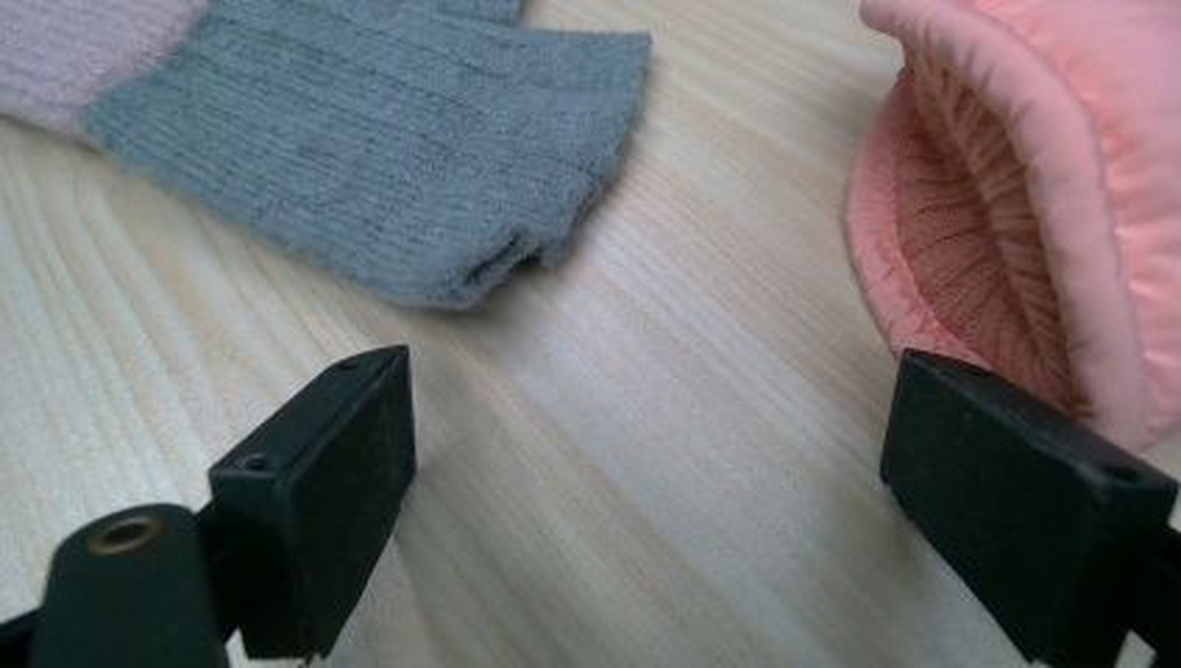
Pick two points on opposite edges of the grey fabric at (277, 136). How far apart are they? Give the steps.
Actual size ≈ 11.5 cm
Edge pixels: (87, 111), (609, 180)
Size in pixels = √((609 - 87)² + (180 - 111)²) = 527 px
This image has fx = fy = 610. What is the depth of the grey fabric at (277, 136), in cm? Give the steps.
Depth = focal length × actual size / size in pixels = 610 × 11.5 / 527 = 13.3 cm
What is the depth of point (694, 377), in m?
0.111
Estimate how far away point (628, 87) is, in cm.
14.1
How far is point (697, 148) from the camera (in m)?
0.139
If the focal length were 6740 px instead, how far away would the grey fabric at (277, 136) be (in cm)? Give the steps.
Depth = focal length × actual size / size in pixels = 6740 × 11.5 / 527 = 147.1 cm
